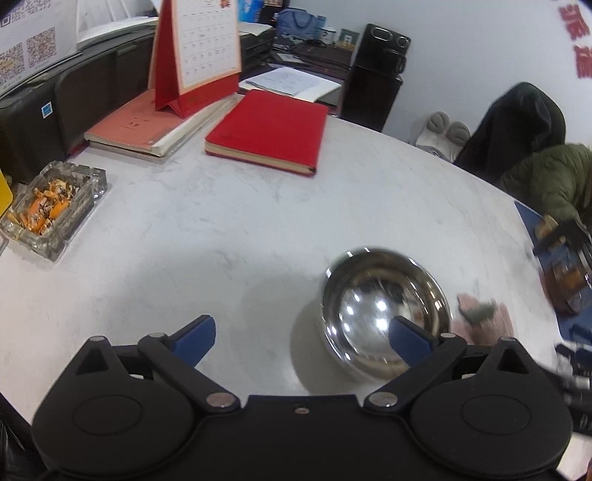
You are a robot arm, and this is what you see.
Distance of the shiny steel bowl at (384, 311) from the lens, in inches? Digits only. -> 9.5
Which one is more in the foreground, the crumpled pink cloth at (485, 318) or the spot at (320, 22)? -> crumpled pink cloth at (485, 318)
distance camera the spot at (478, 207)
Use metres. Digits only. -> 0.487
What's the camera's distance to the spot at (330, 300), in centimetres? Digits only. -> 22.2
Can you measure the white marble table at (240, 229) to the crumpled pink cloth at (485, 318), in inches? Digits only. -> 12.2
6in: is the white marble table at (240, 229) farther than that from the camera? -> Yes
